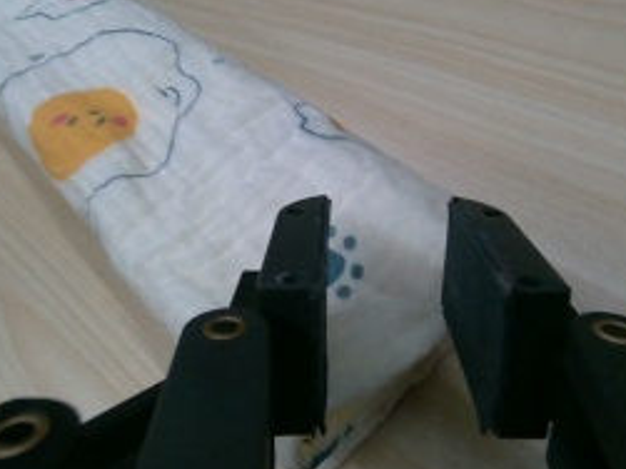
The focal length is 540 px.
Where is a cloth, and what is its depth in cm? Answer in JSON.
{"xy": [178, 145], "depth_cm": 14.9}
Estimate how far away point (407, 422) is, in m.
0.119
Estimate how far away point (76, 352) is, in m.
0.151
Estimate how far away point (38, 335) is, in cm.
15.8
